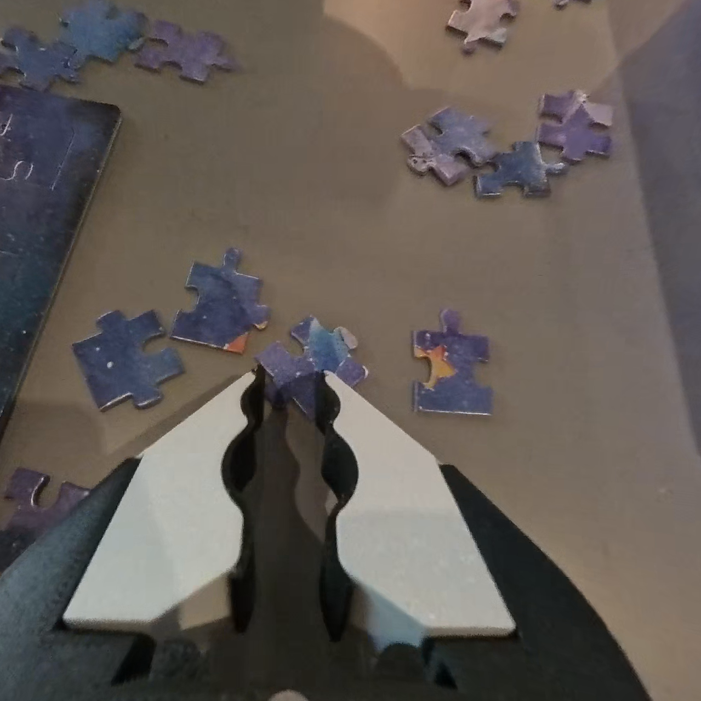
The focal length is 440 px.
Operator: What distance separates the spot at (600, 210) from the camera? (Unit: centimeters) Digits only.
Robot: 20.7
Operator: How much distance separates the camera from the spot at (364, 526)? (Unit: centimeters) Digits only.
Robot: 7.6
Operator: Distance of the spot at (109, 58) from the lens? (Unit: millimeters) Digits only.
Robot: 200
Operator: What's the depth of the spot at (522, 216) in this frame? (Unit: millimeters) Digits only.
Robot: 199
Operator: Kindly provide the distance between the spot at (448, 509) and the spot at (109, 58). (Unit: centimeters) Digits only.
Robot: 23.1
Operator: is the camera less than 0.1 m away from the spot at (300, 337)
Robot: No.
